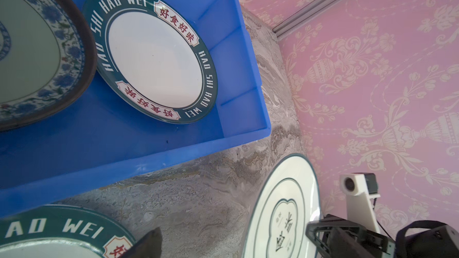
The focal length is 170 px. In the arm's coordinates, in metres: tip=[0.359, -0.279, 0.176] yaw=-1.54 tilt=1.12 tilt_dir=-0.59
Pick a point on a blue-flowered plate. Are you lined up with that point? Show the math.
Blue-flowered plate: at (47, 42)
Where the gripper would land if lowered vertically: (129, 224)
Offset right in the image ≈ -0.103 m
Offset up in the image ≈ 0.143 m
Image right, in the arm's axes = (cos(yaw), sin(yaw)) = (cos(-1.54), sin(-1.54)) = (0.031, -1.000)
Image up, in the arm's axes = (-sin(yaw), cos(yaw)) = (1.000, 0.031)
Move = offset right × image right + offset up × image up = -0.103 × (0.031, -1.000) + 0.143 × (1.000, 0.031) = (0.140, 0.107) m
Target = tip + move = (0.359, -0.279) + (0.140, 0.107) = (0.499, -0.172) m
Length of the move = √(0.140² + 0.107²) = 0.176 m
Lined up (within 0.02 m)? 0.176 ≥ 0.02, so no
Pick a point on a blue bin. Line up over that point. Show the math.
Blue bin: at (98, 144)
Where the gripper would land if lowered vertically: (129, 224)
Offset right in the image ≈ -0.046 m
Offset up in the image ≈ 0.073 m
Image right, in the arm's axes = (cos(yaw), sin(yaw)) = (cos(-1.54), sin(-1.54)) = (0.031, -1.000)
Image up, in the arm's axes = (-sin(yaw), cos(yaw)) = (1.000, 0.031)
Move = offset right × image right + offset up × image up = -0.046 × (0.031, -1.000) + 0.073 × (1.000, 0.031) = (0.072, 0.048) m
Target = tip + move = (0.359, -0.279) + (0.072, 0.048) = (0.431, -0.231) m
Length of the move = √(0.072² + 0.048²) = 0.087 m
Lined up already (within 0.02 m)? 0.087 ≥ 0.02, so no
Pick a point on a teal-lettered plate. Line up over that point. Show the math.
Teal-lettered plate: at (155, 61)
Where the gripper would land if lowered vertically: (129, 224)
Offset right in the image ≈ -0.013 m (as if seen from straight overhead; perspective puts the point's pixel right of the landing spot)
Offset up in the image ≈ 0.191 m
Image right, in the arm's axes = (cos(yaw), sin(yaw)) = (cos(-1.54), sin(-1.54)) = (0.031, -1.000)
Image up, in the arm's axes = (-sin(yaw), cos(yaw)) = (1.000, 0.031)
Move = offset right × image right + offset up × image up = -0.013 × (0.031, -1.000) + 0.191 × (1.000, 0.031) = (0.191, 0.019) m
Target = tip + move = (0.359, -0.279) + (0.191, 0.019) = (0.550, -0.260) m
Length of the move = √(0.191² + 0.019²) = 0.192 m
Lined up already (within 0.02 m)? 0.192 ≥ 0.02, so no
